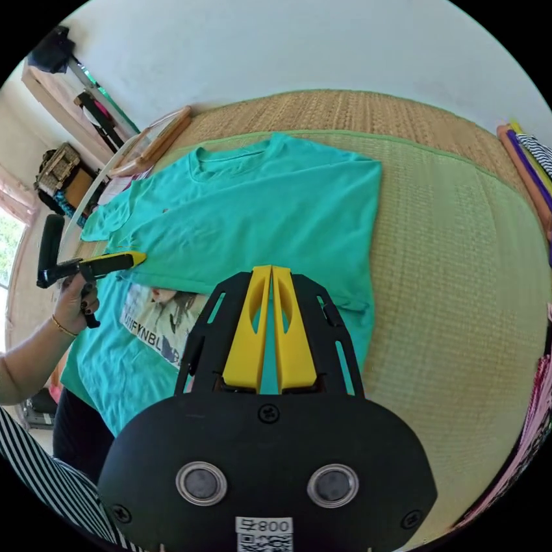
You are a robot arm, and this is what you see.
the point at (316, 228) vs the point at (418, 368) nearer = The point at (418, 368).
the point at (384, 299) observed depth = 29 cm.
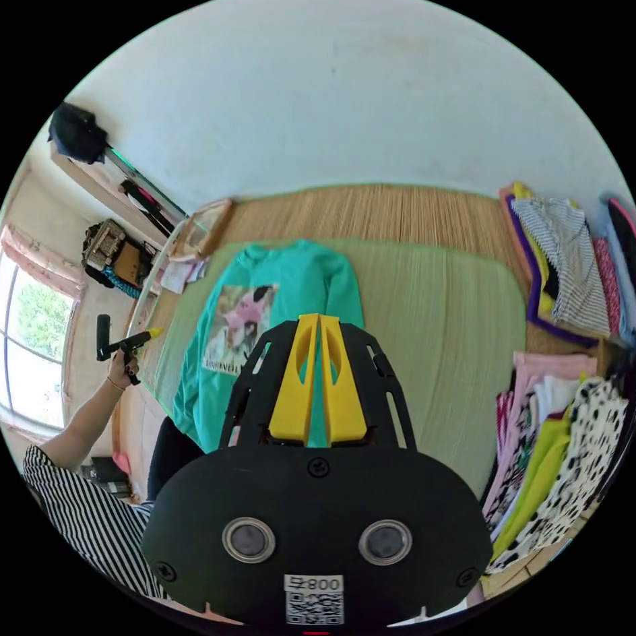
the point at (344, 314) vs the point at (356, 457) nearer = The point at (356, 457).
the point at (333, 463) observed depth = 4 cm.
